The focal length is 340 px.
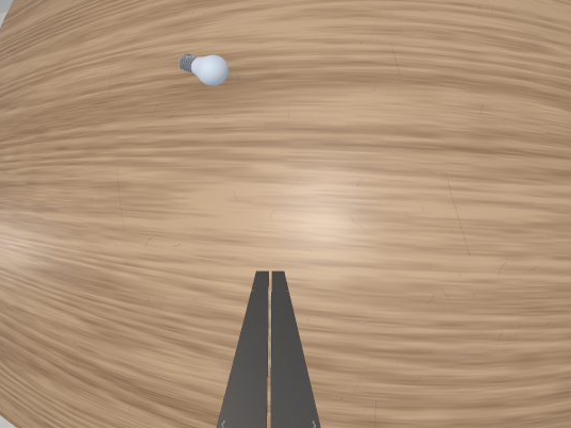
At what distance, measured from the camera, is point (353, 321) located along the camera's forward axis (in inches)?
7.98

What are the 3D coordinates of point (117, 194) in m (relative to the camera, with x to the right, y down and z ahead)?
(-0.135, -0.016, 0.250)

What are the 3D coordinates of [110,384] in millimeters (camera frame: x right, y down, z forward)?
(-143, 142, 230)

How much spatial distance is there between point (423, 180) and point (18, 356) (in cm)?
40.7

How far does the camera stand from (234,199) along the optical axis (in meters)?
0.229

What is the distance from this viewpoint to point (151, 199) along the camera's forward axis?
0.243m

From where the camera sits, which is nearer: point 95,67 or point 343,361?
point 343,361

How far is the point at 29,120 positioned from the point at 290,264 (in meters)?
0.327

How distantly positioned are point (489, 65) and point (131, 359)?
352 millimetres

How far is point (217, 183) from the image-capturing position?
0.233 meters

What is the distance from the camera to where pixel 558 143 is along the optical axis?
0.615 feet

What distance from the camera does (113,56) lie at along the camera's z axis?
0.275 metres

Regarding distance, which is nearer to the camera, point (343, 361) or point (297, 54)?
point (343, 361)

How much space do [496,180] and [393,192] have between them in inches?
2.85

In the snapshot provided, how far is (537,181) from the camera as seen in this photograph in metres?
0.189

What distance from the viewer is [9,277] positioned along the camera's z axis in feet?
0.886
